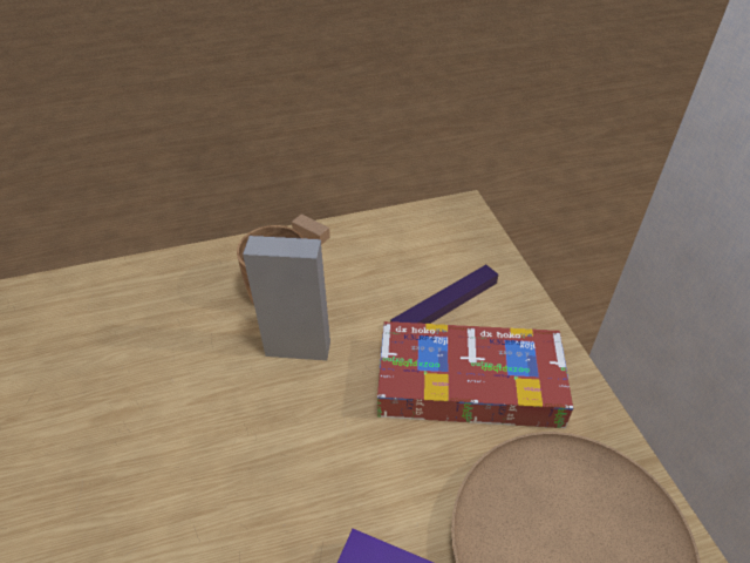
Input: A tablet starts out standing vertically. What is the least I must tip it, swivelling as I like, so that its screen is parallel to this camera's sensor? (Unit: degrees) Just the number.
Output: 45
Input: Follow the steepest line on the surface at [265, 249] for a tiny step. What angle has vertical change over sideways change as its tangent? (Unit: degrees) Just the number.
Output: 2
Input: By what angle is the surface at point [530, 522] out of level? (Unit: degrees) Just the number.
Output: 0
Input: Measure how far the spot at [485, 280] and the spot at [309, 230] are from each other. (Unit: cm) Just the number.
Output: 26
